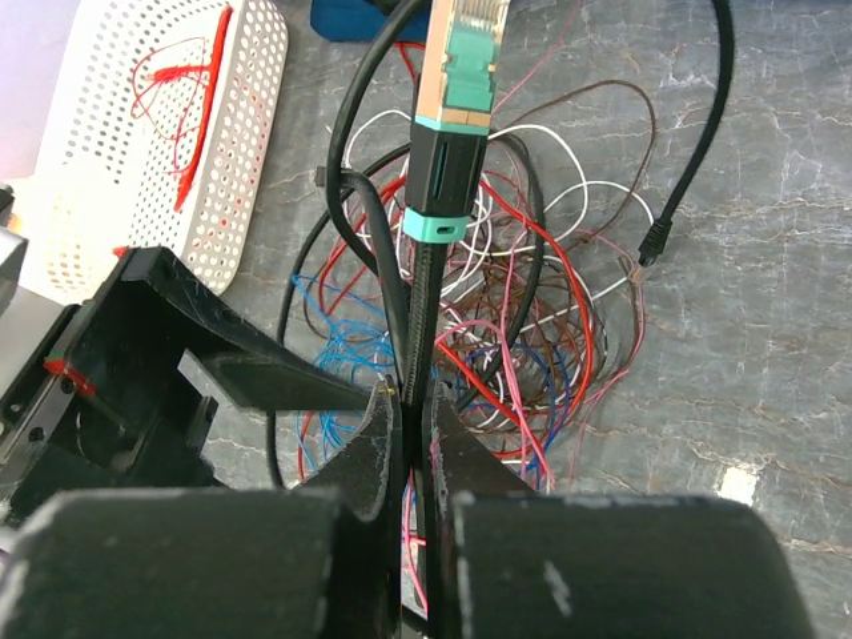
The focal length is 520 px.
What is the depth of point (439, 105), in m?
0.088
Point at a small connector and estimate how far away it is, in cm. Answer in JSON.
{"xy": [652, 246], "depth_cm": 31.9}
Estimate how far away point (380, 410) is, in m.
0.117
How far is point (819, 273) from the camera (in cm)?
29.1
